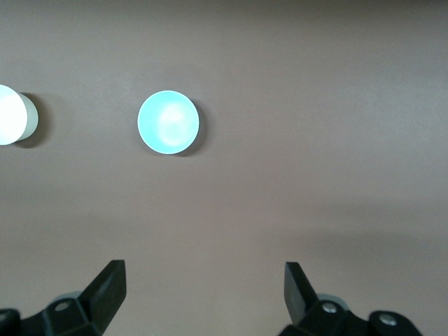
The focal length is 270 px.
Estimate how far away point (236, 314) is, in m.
0.594
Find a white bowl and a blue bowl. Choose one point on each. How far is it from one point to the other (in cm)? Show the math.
White bowl: pixel (10, 115), depth: about 54.4 cm
Blue bowl: pixel (168, 121), depth: about 55.6 cm
Offset in the image plane: about 31.8 cm
Depth offset = 55.6 - 54.4 = 1.2 cm
Straight-line distance = sqrt(offset in the image plane^2 + depth offset^2) = sqrt(31.8^2 + 1.2^2) = 31.8 cm
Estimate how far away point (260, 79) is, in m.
0.538
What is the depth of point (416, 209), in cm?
54.1
